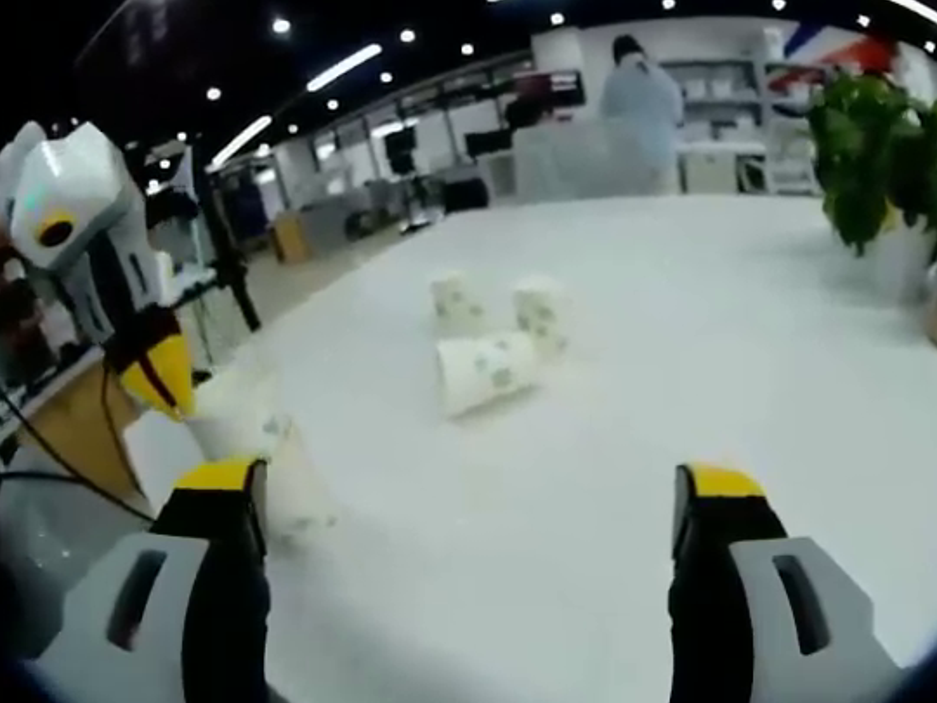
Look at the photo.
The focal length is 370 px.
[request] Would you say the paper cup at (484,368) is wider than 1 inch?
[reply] yep
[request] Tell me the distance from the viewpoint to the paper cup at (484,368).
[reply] 11.7 inches
